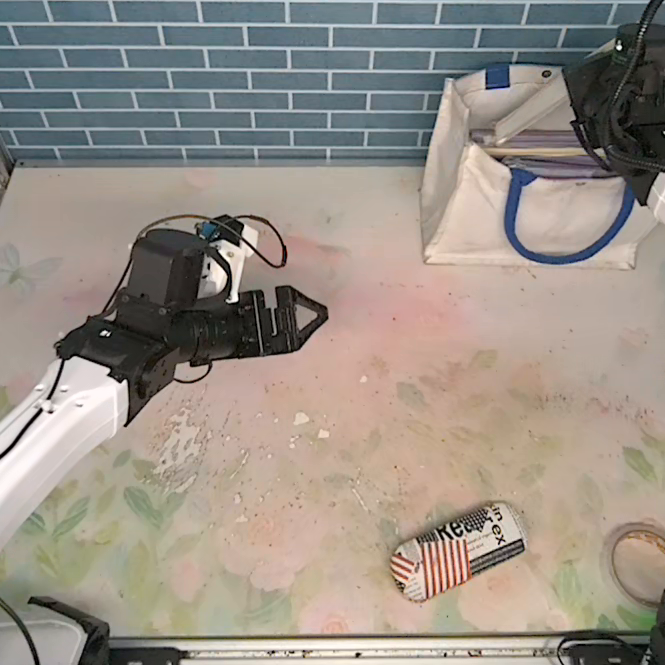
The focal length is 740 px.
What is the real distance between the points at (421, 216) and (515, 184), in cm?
26.5
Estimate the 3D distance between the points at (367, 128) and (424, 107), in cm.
10.2
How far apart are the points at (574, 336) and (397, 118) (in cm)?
43.5
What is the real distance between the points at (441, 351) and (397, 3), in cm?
49.3
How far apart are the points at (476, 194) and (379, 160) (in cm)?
31.3
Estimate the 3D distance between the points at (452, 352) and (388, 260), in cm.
17.8
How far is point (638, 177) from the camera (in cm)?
66.3
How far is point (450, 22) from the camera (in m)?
1.055
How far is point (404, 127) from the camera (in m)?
1.216
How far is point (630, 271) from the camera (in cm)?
110.0
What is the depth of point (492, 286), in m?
1.090
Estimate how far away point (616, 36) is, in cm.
68.9
